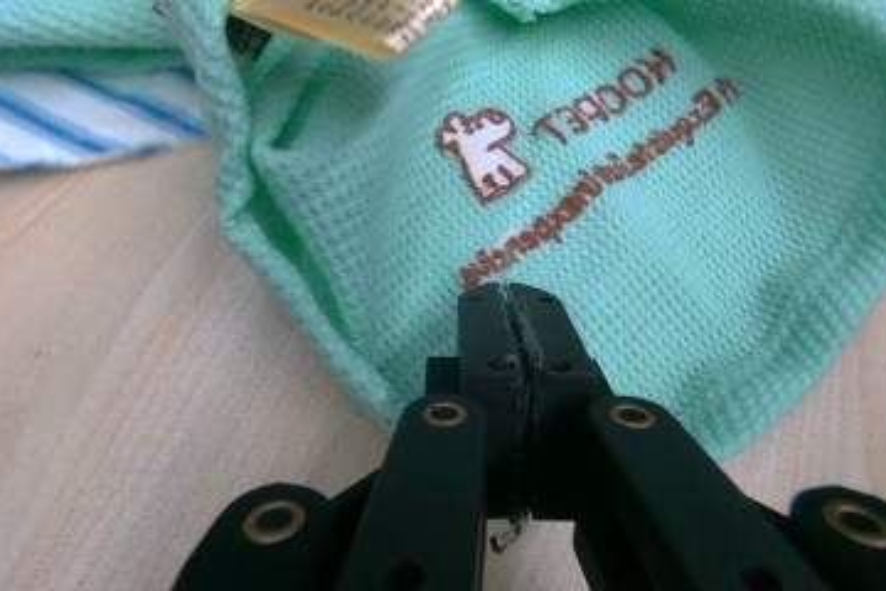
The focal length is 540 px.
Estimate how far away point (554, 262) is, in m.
0.104
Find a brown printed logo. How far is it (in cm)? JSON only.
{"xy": [478, 136], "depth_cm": 11.1}
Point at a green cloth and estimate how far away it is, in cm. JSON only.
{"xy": [665, 153], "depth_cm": 12.1}
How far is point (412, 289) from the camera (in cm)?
9.9
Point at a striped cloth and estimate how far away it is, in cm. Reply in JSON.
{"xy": [33, 119], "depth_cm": 11.9}
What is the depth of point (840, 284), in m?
0.129
